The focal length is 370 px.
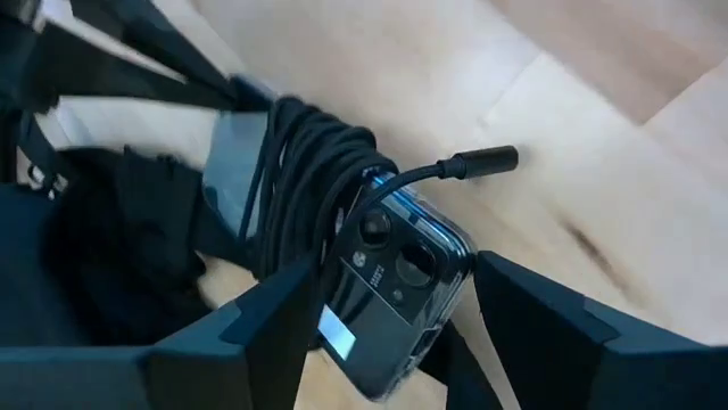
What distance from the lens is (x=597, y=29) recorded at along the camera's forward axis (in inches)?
4.06

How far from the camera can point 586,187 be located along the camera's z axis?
112 millimetres

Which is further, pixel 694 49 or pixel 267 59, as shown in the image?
pixel 267 59

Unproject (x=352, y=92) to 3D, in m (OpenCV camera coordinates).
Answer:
(-0.005, -0.048, 0.157)

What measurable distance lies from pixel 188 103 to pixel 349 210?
10.7cm

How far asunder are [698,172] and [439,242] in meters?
0.070

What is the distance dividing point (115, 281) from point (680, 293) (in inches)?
11.68

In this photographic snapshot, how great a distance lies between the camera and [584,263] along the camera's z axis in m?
0.117

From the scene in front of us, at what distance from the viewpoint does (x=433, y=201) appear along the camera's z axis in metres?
0.144

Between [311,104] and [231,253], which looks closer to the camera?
[311,104]

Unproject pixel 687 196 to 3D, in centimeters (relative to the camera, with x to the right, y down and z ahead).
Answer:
(8.7, -0.3, 9.9)

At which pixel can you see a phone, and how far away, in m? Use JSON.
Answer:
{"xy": [397, 279], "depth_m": 0.116}

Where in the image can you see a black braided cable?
(303, 177)

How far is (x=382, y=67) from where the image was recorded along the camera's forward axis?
146 millimetres

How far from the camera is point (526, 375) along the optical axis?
0.261ft

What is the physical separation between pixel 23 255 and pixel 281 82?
0.190 meters

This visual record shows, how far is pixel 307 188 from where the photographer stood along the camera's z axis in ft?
0.470

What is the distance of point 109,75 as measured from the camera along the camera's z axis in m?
0.150

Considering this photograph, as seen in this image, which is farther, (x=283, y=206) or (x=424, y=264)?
(x=283, y=206)
